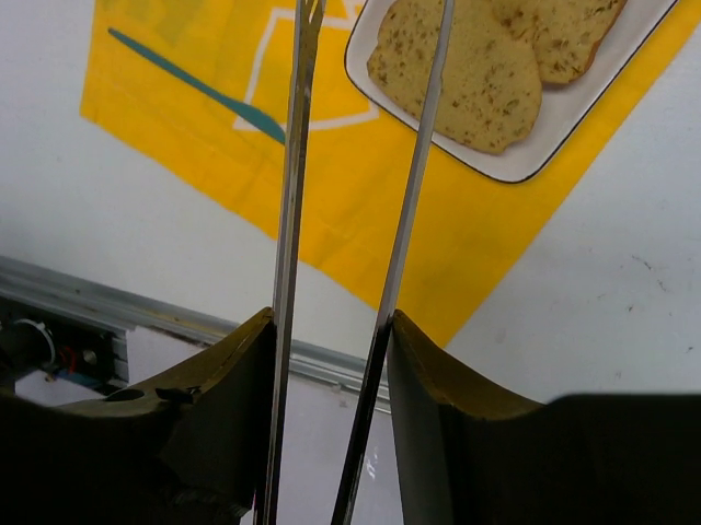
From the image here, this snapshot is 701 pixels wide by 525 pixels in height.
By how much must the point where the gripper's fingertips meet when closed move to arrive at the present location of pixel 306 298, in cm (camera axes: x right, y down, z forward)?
(-3.5, 1.0, 24.9)

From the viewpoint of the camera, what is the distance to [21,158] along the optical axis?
1.488ft

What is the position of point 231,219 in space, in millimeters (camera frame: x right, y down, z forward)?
(-110, -46, 394)

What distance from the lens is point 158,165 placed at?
400 mm

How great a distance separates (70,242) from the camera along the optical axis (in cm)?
47.2

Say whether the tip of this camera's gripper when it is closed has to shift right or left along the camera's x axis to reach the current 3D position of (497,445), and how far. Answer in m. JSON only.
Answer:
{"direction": "right", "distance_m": 0.023}

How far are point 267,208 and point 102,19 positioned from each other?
21.7 centimetres

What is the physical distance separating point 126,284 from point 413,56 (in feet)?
1.251

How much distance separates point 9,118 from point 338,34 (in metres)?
0.370

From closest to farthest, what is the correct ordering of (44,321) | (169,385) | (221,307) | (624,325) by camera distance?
(169,385), (624,325), (221,307), (44,321)

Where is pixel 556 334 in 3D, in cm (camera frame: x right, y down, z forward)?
(16.4, 5.2, 33.9)

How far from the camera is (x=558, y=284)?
326 millimetres

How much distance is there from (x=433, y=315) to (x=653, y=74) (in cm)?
22.4

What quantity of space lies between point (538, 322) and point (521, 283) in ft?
0.116

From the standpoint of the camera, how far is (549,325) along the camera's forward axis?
33.9cm

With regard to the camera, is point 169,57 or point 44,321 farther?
point 44,321

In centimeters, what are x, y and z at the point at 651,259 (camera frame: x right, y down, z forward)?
(21.3, -0.7, 30.1)

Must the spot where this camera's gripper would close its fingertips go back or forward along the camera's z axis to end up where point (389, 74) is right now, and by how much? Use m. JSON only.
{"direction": "forward", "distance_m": 0.126}

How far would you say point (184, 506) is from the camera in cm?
7.0

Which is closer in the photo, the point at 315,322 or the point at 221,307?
the point at 315,322

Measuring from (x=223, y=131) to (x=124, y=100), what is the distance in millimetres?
106

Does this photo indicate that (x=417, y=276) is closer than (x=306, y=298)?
Yes

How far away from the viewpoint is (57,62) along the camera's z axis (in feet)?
1.307

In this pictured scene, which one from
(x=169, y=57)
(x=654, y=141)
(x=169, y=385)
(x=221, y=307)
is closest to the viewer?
(x=169, y=385)

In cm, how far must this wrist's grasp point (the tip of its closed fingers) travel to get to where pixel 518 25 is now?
20.7

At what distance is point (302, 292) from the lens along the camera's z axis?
15.64 inches

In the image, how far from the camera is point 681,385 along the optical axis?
0.323 meters
